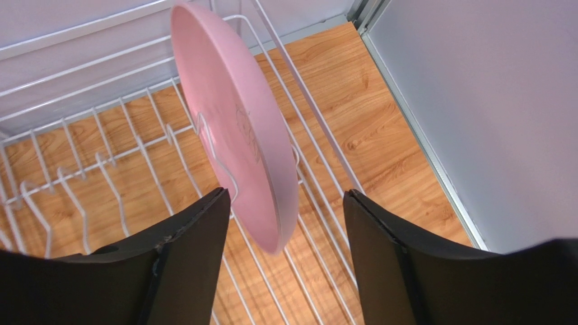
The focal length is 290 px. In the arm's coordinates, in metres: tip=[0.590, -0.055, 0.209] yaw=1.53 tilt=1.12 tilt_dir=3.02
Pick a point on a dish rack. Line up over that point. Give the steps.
Dish rack: at (72, 146)
Going straight down, the gripper lands at: (281, 197)
Error right in the image ~ -0.199 m
Error up in the image ~ 0.069 m
Image right, in the arm's axes = (cos(yaw), sin(yaw)) = (cos(1.53), sin(1.53)) = (0.041, 0.999)
Image up, in the arm's axes = (-sin(yaw), cos(yaw)) = (-0.999, 0.041)
Move = error right * image right + error up * image up = -0.199 * (0.041, 0.999) + 0.069 * (-0.999, 0.041) = (-0.077, -0.196) m
Goal = tip + move = (0.590, -0.055) + (-0.077, -0.196) = (0.513, -0.251) m
Distance to move = sqrt((-0.077)**2 + (-0.196)**2) = 0.211 m
Lined up before the move (within 0.02 m)? 0.211 >= 0.02, so no
